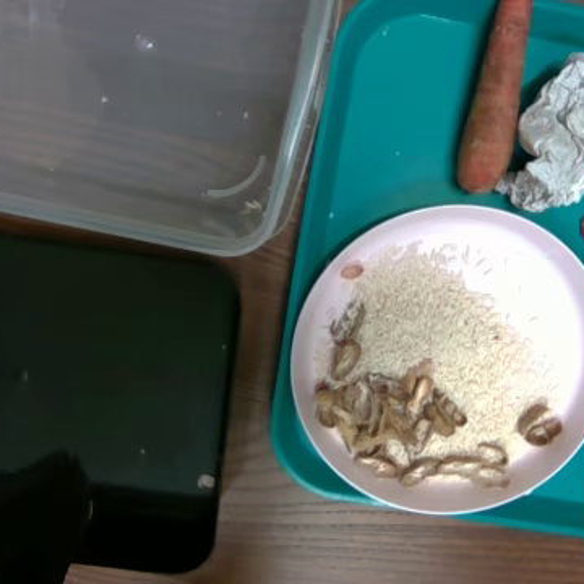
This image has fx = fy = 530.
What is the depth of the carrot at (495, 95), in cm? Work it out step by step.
Real size ≈ 2.2 cm
Opposite edges: (476, 91), (519, 100)
Size in pixels = sqrt((519 - 476)^2 + (100 - 91)^2) = 44 px
Distance = focal length * real size / size in pixels = 530 * 2.2 / 44 = 26.5 cm
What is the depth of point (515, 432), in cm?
32.6
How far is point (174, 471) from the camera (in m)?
0.332
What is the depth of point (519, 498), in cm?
34.0
